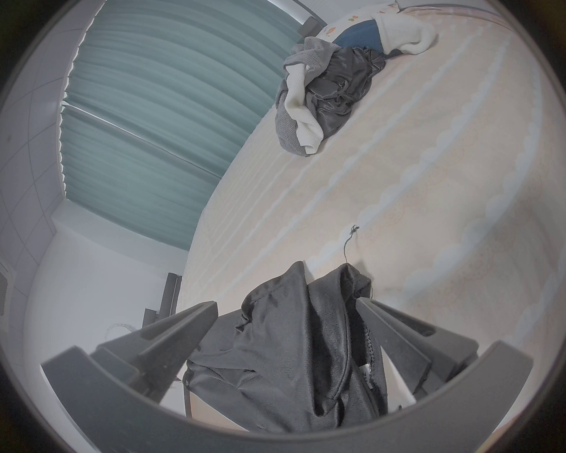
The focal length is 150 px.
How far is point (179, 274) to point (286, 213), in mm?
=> 2631
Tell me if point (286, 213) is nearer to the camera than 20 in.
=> yes
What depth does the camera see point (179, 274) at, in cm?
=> 211.8
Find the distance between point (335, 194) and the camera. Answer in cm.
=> 18.4
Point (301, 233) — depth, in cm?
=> 20.8
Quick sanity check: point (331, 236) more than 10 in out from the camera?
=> no
